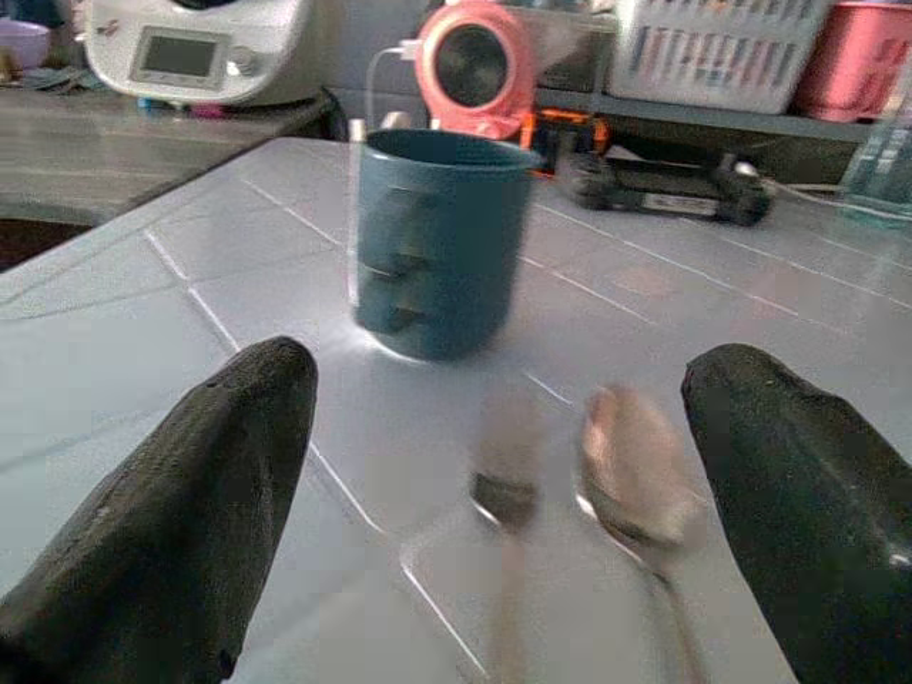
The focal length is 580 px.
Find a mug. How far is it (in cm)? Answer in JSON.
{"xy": [442, 195], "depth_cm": 20.7}
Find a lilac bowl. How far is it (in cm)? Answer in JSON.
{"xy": [26, 39], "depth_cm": 85.6}
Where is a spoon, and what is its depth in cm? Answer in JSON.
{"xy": [634, 483], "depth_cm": 18.3}
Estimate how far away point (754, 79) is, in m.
0.636
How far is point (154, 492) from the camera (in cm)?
6.0
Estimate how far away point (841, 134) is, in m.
0.660
